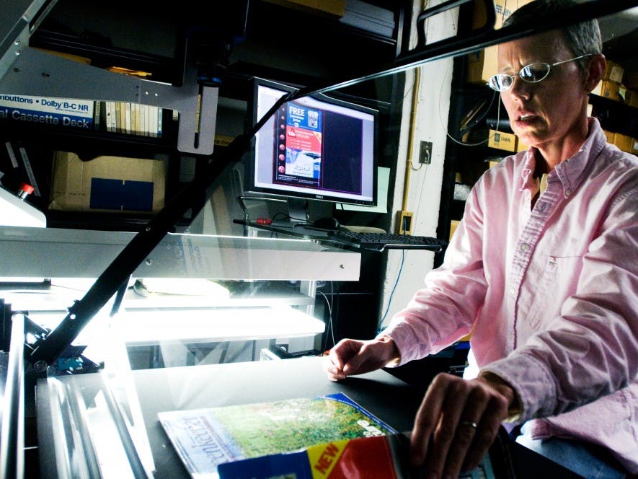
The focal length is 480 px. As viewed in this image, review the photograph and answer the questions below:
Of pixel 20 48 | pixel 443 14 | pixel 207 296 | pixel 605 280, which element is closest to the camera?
pixel 20 48

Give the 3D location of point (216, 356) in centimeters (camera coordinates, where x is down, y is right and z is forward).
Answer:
(30, -26, 121)

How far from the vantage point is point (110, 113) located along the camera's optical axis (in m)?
2.08

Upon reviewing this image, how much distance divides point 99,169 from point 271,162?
1109mm

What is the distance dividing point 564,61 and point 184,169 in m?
1.83

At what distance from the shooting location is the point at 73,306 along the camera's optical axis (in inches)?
20.9

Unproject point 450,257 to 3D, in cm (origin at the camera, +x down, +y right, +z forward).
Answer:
(4, 31, 112)

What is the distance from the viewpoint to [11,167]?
205 centimetres

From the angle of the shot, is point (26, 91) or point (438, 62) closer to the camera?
point (438, 62)

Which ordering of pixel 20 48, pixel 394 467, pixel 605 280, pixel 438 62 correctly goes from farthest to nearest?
pixel 605 280 → pixel 20 48 → pixel 438 62 → pixel 394 467

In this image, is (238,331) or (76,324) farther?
(238,331)

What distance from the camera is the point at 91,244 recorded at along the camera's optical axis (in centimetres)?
69

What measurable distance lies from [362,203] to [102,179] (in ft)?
4.04

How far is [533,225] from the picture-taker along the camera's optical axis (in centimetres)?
95

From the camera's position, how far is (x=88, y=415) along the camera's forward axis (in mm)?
487

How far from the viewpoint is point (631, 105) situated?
313 centimetres

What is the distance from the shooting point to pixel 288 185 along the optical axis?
131cm

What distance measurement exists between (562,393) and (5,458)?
525 millimetres

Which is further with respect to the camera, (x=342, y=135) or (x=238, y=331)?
(x=342, y=135)

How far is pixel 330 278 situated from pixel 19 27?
60 cm

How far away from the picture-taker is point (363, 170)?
4.70 ft

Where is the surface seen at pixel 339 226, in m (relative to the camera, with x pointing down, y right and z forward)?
(-0.04, 0.05, 1.28)

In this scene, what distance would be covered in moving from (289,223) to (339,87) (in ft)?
2.31
